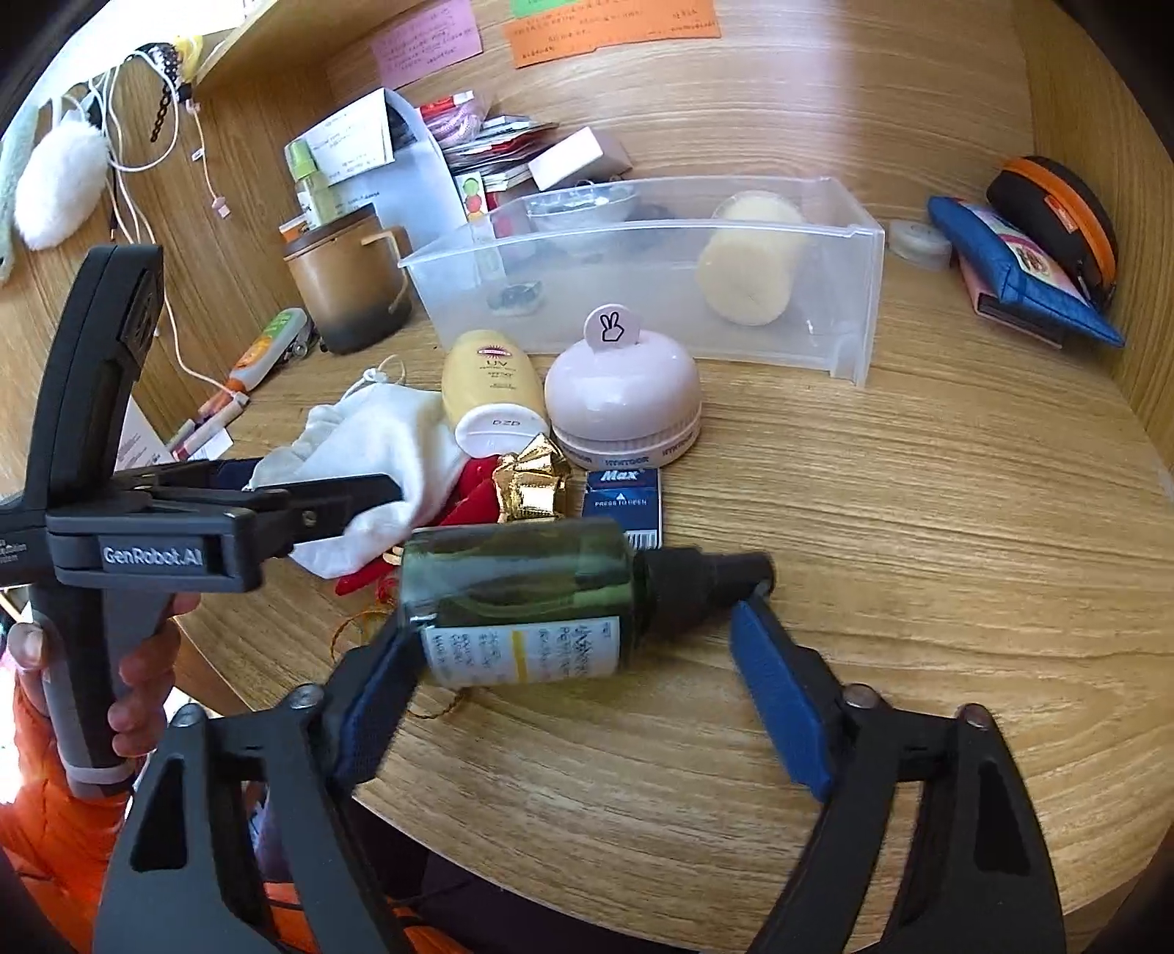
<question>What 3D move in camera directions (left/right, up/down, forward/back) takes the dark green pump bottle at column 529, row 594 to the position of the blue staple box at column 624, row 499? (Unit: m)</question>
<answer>right: 0.026 meters, up: 0.019 meters, forward: 0.060 meters</answer>
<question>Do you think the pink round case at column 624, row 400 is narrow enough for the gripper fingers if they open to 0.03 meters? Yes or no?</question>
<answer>no</answer>
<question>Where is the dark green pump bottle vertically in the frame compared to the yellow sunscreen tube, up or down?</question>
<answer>down</answer>
